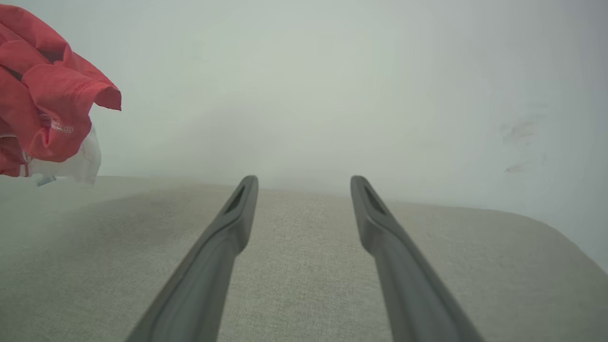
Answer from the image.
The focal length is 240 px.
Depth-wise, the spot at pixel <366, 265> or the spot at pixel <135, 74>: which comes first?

Between the spot at pixel <366, 265> and the spot at pixel <135, 74>, the lens is nearest to the spot at pixel <366, 265>.

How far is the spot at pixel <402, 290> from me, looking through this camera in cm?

The distance from the camera to the spot at pixel <402, 290> comes out to 6.1 cm.

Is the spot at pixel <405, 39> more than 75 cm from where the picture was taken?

No.

